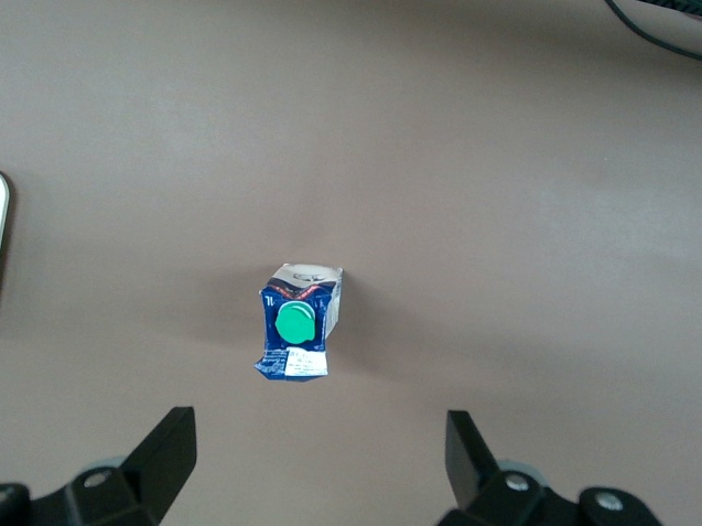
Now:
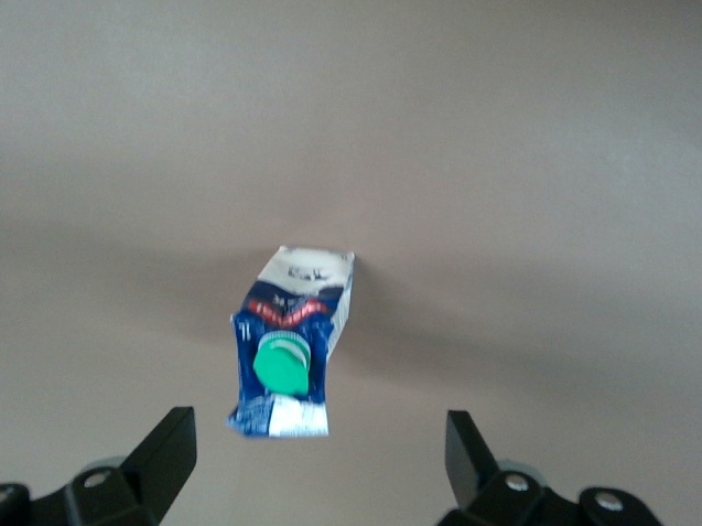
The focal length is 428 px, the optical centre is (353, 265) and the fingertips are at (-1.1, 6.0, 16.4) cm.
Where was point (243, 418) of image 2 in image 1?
[266, 363]
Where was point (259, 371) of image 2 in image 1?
[279, 327]
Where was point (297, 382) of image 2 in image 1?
[307, 334]
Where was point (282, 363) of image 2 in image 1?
[297, 318]
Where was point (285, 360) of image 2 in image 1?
[299, 315]
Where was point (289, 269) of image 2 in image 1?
[293, 274]
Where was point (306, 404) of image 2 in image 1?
[312, 353]
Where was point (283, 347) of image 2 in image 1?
[298, 308]
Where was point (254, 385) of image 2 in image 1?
[275, 340]
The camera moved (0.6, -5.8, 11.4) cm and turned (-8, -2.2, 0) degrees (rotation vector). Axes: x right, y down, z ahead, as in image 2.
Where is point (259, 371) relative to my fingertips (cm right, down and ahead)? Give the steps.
Match in image 1: (279, 327)
Lens distortion: small
Corrected for the turn = (279, 327) rotated by (8, 2.2, 0) degrees = (297, 267)
Shift in y = 267 − 371 = -104 px
Pixels from centre = 267 − 265 = 2 px
Depth = (focal length × move down − pixels from centre × move ahead) ÷ shift = (428 × (-5.8) − 2 × 11.4) ÷ (-104) = (-2482.4 − 22.8) ÷ (-104) = -2505.2 ÷ (-104) = 24.1 cm
Right of the camera = (x − centre x) × depth ÷ focal length = (259 − 353) × 24.1 ÷ 428 = -5.3 cm
Down from the camera = (y − centre y) × depth ÷ focal length = (371 − 265) × 24.1 ÷ 428 = 6.0 cm
Offset = (right, down, depth) − fingertips = (-5.3, 6.0, 24.1) − (-1.1, 6.0, 16.4) = (-4.2, 0.0, 7.7) cm
Between the fingers? no
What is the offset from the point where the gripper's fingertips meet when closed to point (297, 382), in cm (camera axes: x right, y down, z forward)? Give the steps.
Match in image 1: (307, 334)
Lens distortion: small
Corrected for the turn = (307, 334) rotated by (8, 2.2, 0) degrees = (324, 274)
Shift in y = 274 − 382 = -108 px
Pixels from centre = 274 − 265 = 9 px
Depth = (focal length × move down − pixels from centre × move ahead) ÷ shift = (428 × (-5.8) − 9 × 11.4) ÷ (-108) = (-2482.4 − 102.6) ÷ (-108) = -2585 ÷ (-108) = 23.9 cm
Right of the camera = (x − centre x) × depth ÷ focal length = (297 − 353) × 23.9 ÷ 428 = -3.1 cm
Down from the camera = (y − centre y) × depth ÷ focal length = (382 − 265) × 23.9 ÷ 428 = 6.5 cm
Offset = (right, down, depth) − fingertips = (-3.1, 6.5, 23.9) − (-1.1, 6.0, 16.4) = (-2.0, 0.5, 7.5) cm
Between the fingers? no
